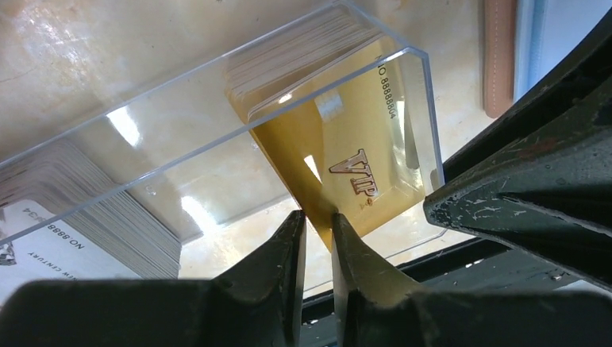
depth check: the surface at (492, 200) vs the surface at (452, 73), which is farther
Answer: surface at (452, 73)
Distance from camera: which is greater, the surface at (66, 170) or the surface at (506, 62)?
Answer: surface at (506, 62)
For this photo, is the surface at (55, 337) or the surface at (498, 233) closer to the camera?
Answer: surface at (55, 337)
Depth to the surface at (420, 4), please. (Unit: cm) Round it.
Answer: 15
